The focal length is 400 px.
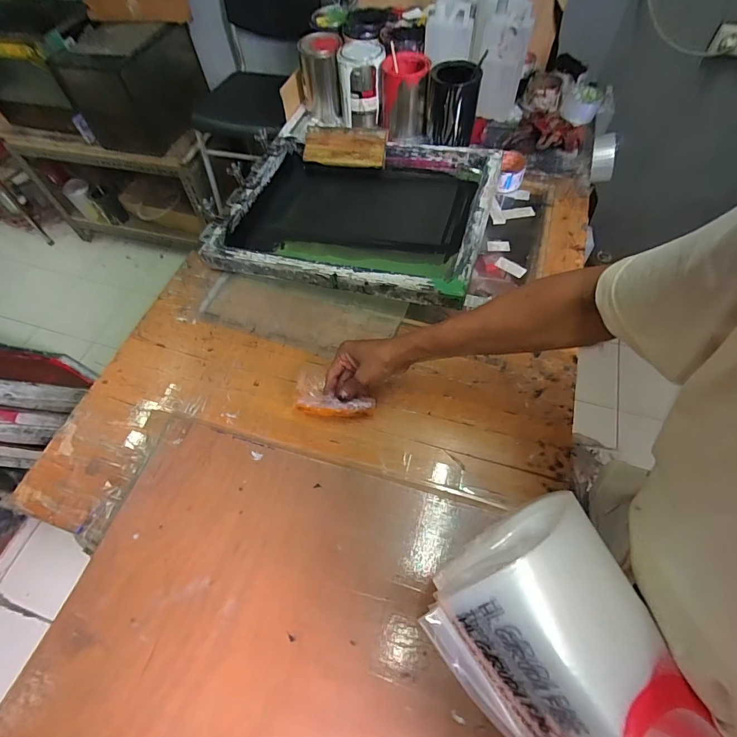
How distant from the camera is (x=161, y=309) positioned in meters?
0.724

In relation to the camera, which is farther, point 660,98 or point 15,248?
point 15,248

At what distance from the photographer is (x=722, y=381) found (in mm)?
264

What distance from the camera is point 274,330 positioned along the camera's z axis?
0.690m

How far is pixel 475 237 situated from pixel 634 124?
0.894m

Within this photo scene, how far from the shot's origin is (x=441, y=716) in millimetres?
417

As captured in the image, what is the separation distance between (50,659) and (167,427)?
29.0cm

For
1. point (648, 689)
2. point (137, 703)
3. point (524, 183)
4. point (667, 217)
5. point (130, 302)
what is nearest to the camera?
point (648, 689)

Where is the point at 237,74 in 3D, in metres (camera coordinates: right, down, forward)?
(-0.433, -0.967, 1.314)

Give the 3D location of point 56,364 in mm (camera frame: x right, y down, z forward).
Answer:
(-1128, -13, 1441)

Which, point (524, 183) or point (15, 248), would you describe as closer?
point (524, 183)

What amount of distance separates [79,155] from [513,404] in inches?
65.00

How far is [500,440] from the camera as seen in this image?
574mm

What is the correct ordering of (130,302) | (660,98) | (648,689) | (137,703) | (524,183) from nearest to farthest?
(648,689), (137,703), (524,183), (660,98), (130,302)

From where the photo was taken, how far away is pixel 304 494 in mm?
544

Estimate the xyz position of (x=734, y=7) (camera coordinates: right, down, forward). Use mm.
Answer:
(827, -815, 900)

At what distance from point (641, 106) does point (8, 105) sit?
200.4 cm

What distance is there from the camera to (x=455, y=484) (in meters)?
0.547

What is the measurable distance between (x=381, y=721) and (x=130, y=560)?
349 millimetres

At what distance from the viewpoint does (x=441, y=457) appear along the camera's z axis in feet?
1.870

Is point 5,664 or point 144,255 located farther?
point 144,255

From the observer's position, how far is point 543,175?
2.816 feet

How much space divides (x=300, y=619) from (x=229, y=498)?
17.8 centimetres
